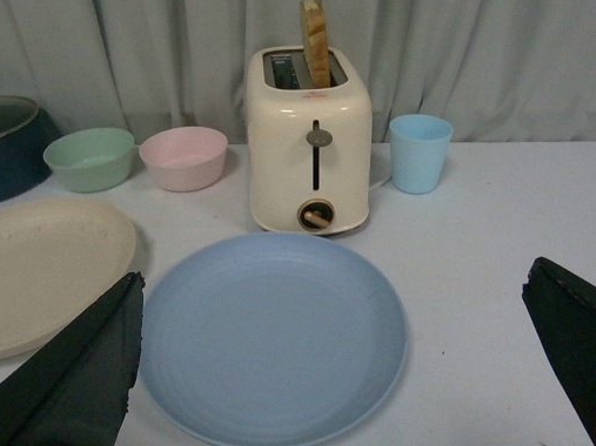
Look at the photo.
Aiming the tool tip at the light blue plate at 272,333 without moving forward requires 0.5 inches to the left and 10.1 inches down.
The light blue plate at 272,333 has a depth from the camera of 16.0 inches.
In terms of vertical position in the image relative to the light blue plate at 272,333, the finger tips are further up.
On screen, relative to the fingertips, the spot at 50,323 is lower.
